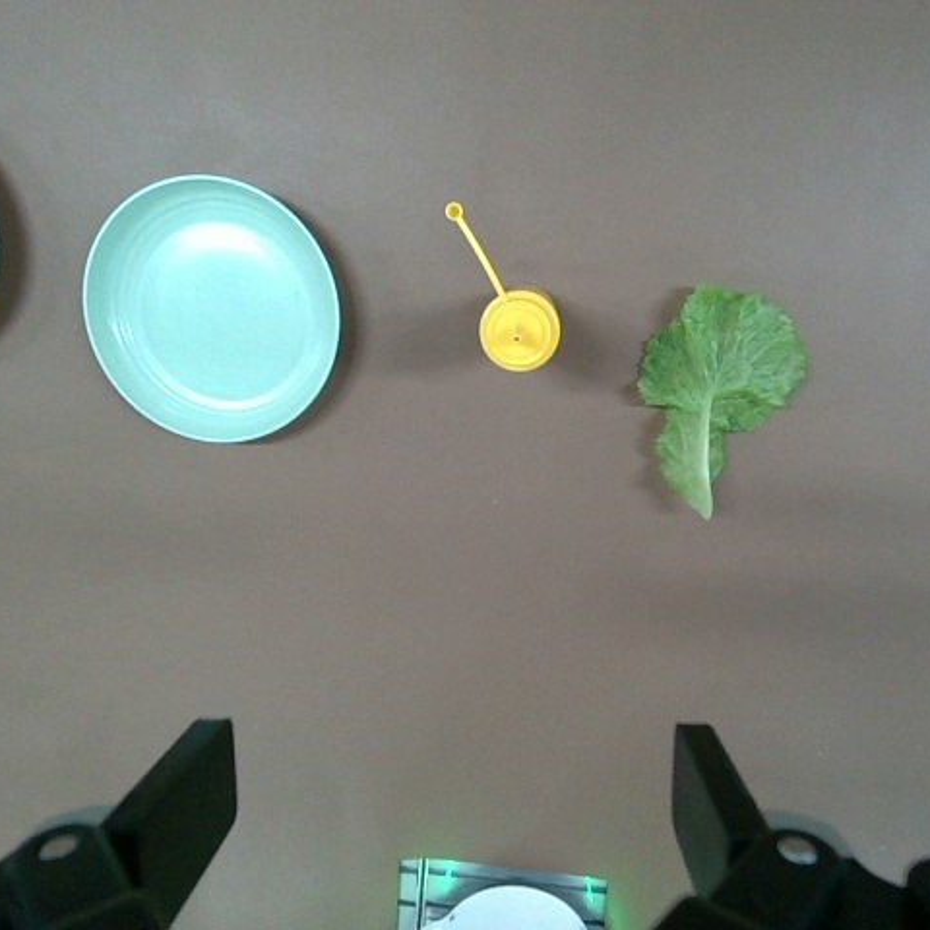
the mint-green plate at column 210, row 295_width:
20.0 centimeters
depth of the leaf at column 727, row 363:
56.5 centimeters
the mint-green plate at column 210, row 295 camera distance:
58.6 centimeters
